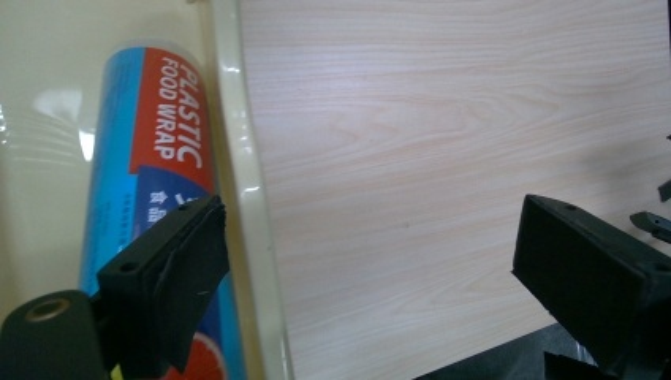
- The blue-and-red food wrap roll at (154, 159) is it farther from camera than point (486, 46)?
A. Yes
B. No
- B.
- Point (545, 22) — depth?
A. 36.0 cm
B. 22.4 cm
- A.
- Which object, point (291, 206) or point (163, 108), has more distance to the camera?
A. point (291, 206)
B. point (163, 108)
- A.
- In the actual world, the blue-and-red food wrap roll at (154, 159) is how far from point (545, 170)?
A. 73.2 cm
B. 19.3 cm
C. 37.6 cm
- C.
